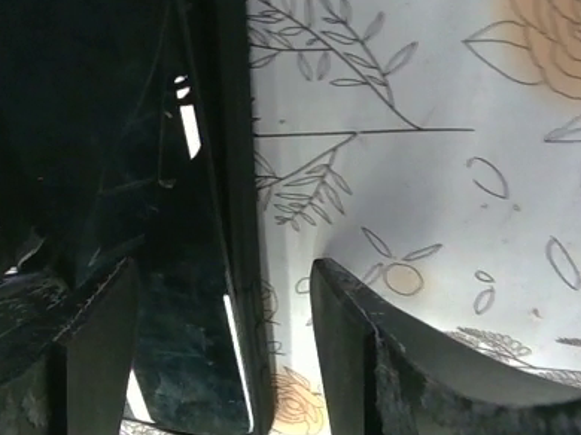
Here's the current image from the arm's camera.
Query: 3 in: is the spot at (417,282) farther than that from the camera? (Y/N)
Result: Y.
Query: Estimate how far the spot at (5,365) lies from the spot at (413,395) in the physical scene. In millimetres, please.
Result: ~55 mm.
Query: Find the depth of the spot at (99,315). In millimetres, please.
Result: ~105 mm.
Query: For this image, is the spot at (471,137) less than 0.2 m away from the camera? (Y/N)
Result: Y.
